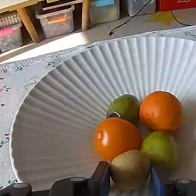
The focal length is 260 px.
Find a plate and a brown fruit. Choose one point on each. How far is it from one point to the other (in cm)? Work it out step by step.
Plate: at (54, 115), depth: about 20.6 cm
Brown fruit: at (130, 170), depth: about 14.5 cm
Difference across the image: about 6.8 cm
Depth difference = 20.6 - 14.5 = 6.1 cm
Total distance = sqrt(difference across the image^2 + depth difference^2) = sqrt(6.8^2 + 6.1^2) = 9.1 cm
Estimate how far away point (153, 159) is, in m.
0.172
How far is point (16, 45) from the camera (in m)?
1.046
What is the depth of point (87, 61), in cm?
24.7
